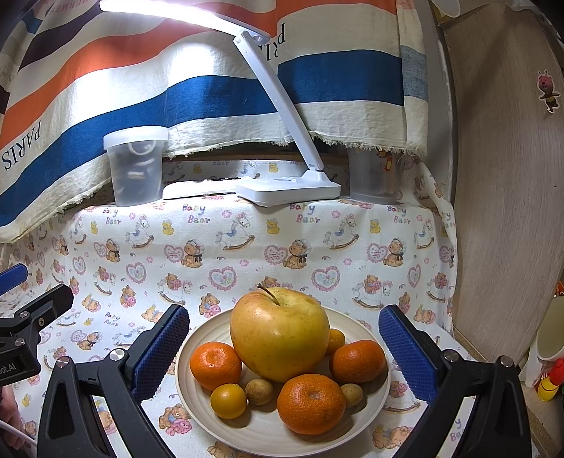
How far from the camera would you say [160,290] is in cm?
28.1

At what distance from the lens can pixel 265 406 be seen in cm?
15.0

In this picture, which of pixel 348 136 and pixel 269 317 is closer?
pixel 269 317

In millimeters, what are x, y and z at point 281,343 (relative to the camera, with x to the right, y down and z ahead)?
(0, 86, 157)

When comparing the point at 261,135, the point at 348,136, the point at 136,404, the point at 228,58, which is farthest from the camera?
the point at 261,135

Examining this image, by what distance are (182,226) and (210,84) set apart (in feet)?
0.654

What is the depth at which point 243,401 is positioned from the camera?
139mm

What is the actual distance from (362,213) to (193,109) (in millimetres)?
266

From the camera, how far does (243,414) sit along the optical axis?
5.51 inches

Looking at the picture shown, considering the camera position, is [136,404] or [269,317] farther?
[269,317]

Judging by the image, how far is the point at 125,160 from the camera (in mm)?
249

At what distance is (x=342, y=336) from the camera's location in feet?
0.698

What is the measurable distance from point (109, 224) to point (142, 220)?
0.197 feet

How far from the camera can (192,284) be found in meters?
0.283

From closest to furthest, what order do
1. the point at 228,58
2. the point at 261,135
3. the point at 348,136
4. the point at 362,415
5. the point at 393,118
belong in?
the point at 362,415 → the point at 393,118 → the point at 348,136 → the point at 228,58 → the point at 261,135

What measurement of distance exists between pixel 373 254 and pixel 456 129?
24.0 cm

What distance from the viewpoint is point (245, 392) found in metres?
0.150

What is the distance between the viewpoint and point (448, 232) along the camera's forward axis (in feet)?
0.842

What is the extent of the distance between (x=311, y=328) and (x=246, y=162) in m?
0.286

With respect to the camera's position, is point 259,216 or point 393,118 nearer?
point 393,118

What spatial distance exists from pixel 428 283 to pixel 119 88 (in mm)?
582

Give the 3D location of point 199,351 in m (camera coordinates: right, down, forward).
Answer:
(-0.073, 0.106, 0.170)

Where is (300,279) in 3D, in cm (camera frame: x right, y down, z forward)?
(2.4, 6.5, 28.8)
